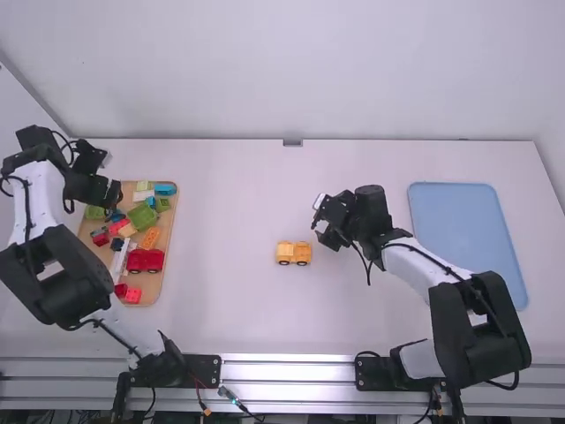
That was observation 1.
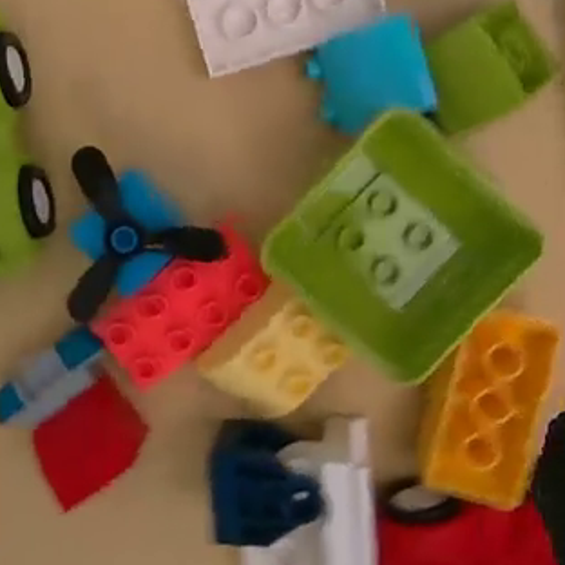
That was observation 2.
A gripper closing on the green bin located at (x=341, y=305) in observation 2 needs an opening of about 7 centimetres.
